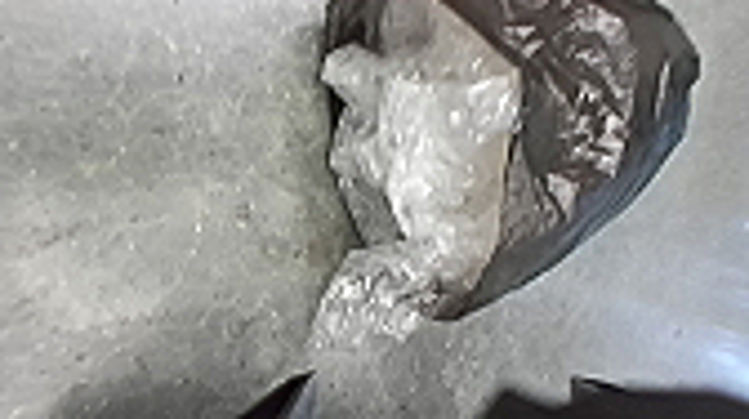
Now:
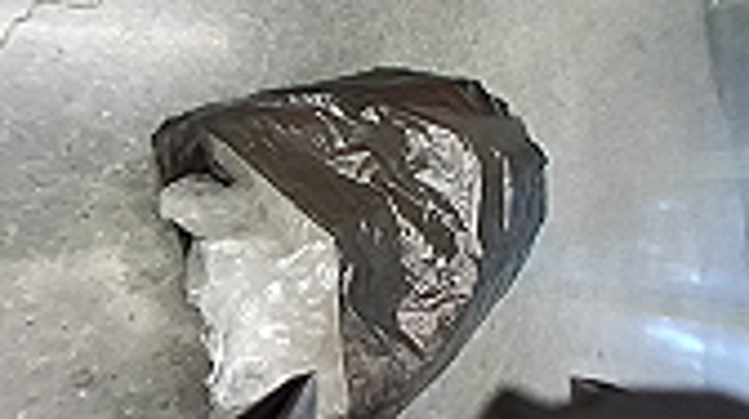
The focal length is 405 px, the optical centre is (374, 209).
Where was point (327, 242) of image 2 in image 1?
[510, 77]
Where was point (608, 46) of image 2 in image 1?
out of view
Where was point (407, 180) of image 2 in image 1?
[568, 60]
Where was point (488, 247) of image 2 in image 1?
[636, 136]
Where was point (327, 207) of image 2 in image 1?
[508, 55]
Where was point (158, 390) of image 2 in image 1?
[293, 239]
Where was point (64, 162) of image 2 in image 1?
[251, 19]
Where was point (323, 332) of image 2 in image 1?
[485, 171]
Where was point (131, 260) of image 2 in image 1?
[289, 118]
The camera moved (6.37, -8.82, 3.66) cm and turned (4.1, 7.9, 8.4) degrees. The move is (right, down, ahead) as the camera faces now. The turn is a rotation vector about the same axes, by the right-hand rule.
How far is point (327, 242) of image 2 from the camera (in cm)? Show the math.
Same point in image 1: (510, 77)
Lens distortion: small
Without the rotation = (510, 77) rotated by (-4.1, -7.9, -8.4) degrees = (431, 99)
Shift in y = 99 - 242 = -143 px
Pixels from centre = 99 - 209 = -110 px
Depth = (focal length * move down - pixels from centre * move ahead) / shift = (405 * (-8.82) - (-110) * 3.66) / (-143) = (-3572.1 - (-402.6)) / (-143) = -3169.5 / (-143) = 22.2 cm
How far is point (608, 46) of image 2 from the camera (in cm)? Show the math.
Same point in image 1: out of view, so can't triangulate
Depth by eye ~ 93.5 cm
